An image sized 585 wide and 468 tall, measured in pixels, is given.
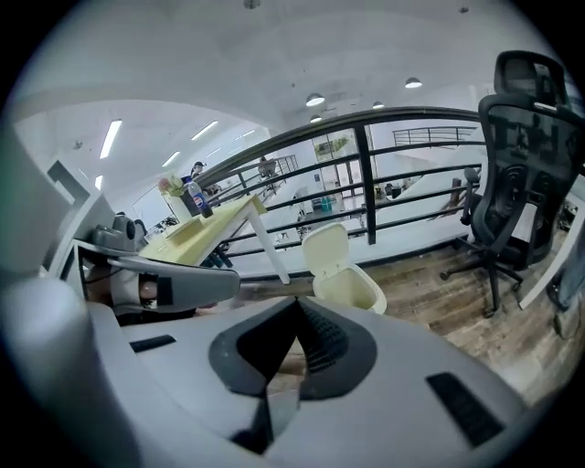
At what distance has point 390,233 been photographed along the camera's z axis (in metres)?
1.02

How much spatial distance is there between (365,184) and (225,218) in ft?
2.60

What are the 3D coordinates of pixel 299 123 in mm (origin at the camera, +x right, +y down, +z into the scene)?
(175, -4533, 4984)

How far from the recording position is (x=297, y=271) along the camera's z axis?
1067mm

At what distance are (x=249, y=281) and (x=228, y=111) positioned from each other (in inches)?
121.09

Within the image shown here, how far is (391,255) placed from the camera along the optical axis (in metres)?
0.87

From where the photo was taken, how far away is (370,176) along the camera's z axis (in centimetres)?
73.7

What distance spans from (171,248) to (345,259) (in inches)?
29.20

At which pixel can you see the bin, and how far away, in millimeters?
[352, 285], 625 millimeters

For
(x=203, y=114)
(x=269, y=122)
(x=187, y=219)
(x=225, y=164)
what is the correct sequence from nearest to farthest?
1. (x=187, y=219)
2. (x=225, y=164)
3. (x=203, y=114)
4. (x=269, y=122)

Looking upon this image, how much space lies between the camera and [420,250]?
0.81 meters

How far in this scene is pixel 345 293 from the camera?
0.67 metres

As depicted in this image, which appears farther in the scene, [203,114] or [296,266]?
[203,114]

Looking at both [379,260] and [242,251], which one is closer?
[379,260]

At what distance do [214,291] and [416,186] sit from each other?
117.29 inches

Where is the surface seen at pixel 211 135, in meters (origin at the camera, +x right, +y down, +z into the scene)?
(-3.059, -3.477, 3.994)

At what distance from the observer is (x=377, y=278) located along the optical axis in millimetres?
849

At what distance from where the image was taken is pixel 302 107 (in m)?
4.08
